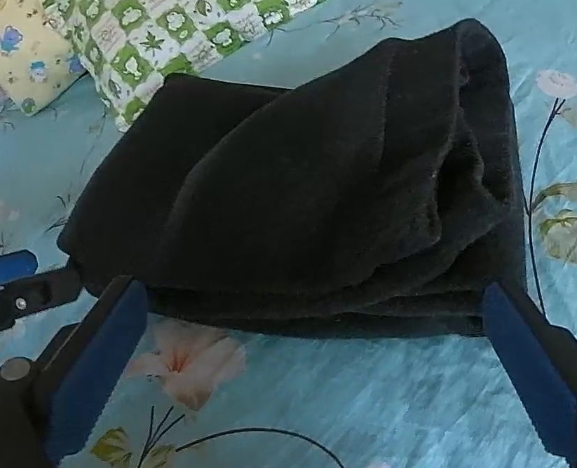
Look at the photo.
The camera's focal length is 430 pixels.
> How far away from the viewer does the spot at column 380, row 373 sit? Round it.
18 cm.
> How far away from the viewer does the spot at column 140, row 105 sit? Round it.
46 cm.
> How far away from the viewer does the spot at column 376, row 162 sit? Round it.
16 cm.
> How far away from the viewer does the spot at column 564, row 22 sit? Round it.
26 cm.
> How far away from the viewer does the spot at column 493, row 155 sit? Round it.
15 cm.
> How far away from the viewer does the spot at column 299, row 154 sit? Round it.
18 cm.
